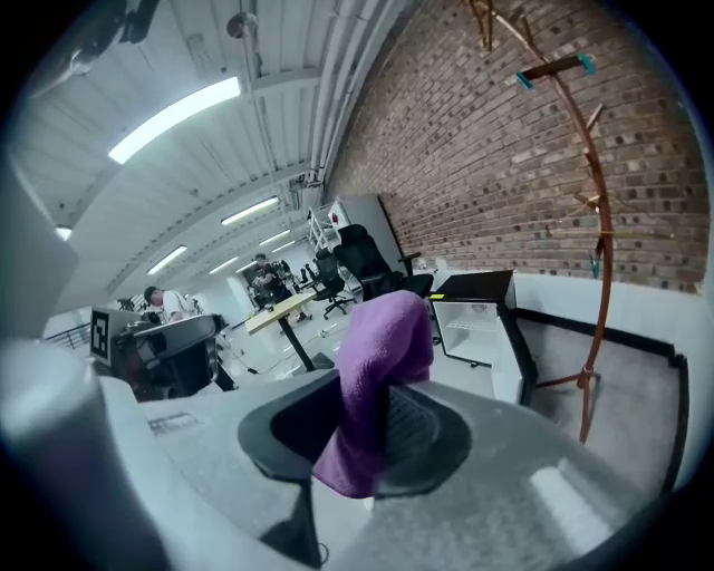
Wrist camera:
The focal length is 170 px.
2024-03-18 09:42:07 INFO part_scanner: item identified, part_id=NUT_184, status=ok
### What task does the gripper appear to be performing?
Holding a cloth

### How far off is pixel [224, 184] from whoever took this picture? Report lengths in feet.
The depth of pixel [224, 184] is 6.7 feet.

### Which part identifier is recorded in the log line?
The recorded part identifier is NUT_184.

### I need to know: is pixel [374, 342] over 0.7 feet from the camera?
no

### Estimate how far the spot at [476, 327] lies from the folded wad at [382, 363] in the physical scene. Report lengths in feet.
As the crow flies, the folded wad at [382, 363] to the spot at [476, 327] is 3.3 feet.

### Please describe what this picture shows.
A wide-angle view shows a gripper holding a purple cloth in a bright room with a brick wall, office chairs, tables and people in the background.

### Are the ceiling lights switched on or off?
Switched on

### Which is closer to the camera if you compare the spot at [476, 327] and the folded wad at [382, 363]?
Between the spot at [476, 327] and the folded wad at [382, 363], the one more in the foreground is the folded wad.

